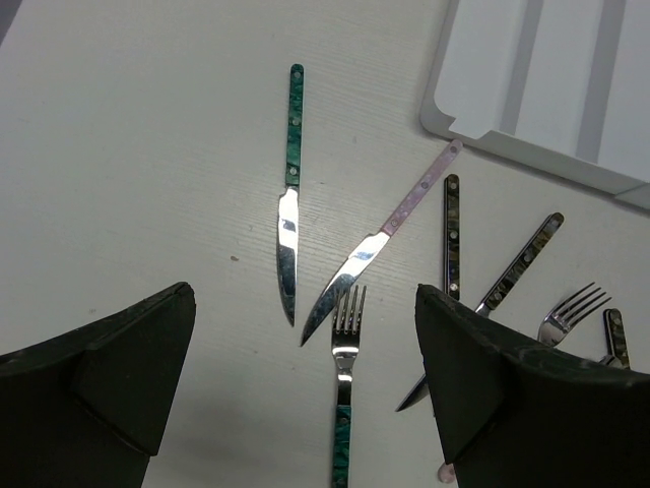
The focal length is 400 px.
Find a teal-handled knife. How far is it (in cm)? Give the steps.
Position in the image: (287, 208)
Edges: (285, 311), (293, 65)
Size in pixels = sqrt((293 - 285)**2 + (311 - 65)**2) = 246 px
Real size ~ 22.2 cm
Depth = focal length * real size / size in pixels = 400 * 22.2 / 246 = 36.1 cm
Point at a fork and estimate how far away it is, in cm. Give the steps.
Position in the image: (572, 310)
Edges: (560, 302), (578, 323)
Size in pixels = sqrt((578 - 560)**2 + (323 - 302)**2) = 28 px
Real size ~ 2.5 cm
Depth = focal length * real size / size in pixels = 400 * 2.5 / 28 = 35.7 cm
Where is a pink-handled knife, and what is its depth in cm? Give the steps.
Position in the image: (362, 256)
Edges: (303, 327), (456, 140)
Size in pixels = sqrt((456 - 303)**2 + (327 - 140)**2) = 242 px
Real size ~ 22.2 cm
Depth = focal length * real size / size in pixels = 400 * 22.2 / 242 = 36.7 cm
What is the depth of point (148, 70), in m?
0.356
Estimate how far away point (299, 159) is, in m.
0.352
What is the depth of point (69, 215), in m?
0.330
